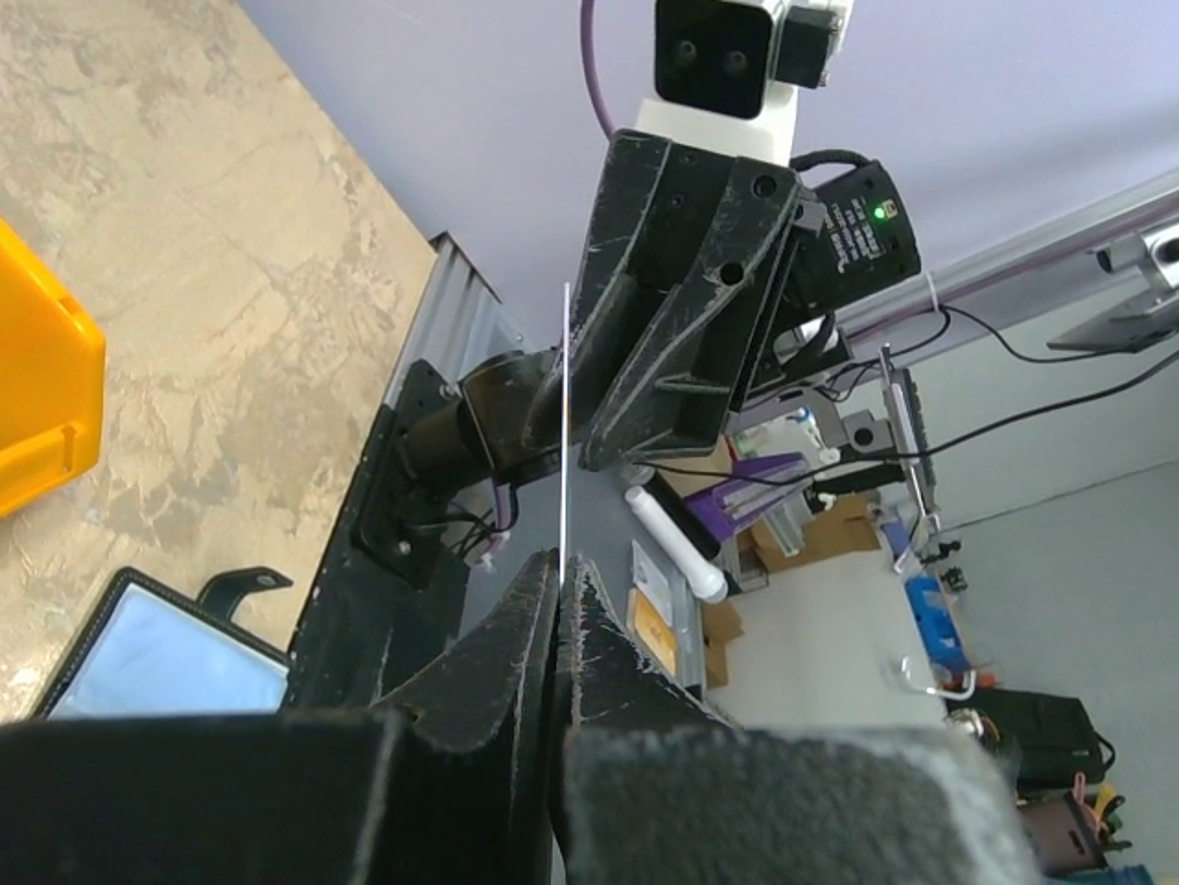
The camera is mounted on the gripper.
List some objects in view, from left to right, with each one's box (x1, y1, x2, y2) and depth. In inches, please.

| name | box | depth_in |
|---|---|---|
| orange plastic bin | [0, 221, 105, 516] | 10.9 |
| white cylindrical tube | [625, 487, 728, 603] | 39.0 |
| purple plastic object | [685, 454, 811, 542] | 40.8 |
| cardboard box | [700, 599, 744, 645] | 114.1 |
| cardboard box | [706, 643, 728, 690] | 111.7 |
| cardboard box | [750, 496, 881, 573] | 114.0 |
| blue object | [881, 518, 910, 560] | 114.4 |
| blue object | [905, 575, 971, 675] | 103.4 |
| black bag | [951, 688, 1116, 791] | 90.2 |

